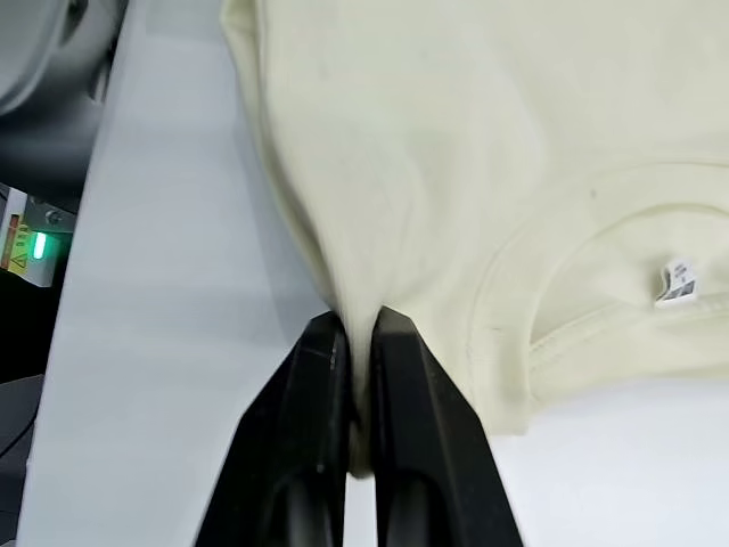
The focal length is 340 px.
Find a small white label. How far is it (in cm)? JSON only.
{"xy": [677, 274], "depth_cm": 12.2}
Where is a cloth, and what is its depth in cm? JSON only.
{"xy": [492, 168], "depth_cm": 11.8}
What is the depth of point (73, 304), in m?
0.120
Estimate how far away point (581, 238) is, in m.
0.120
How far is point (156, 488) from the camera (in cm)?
11.4
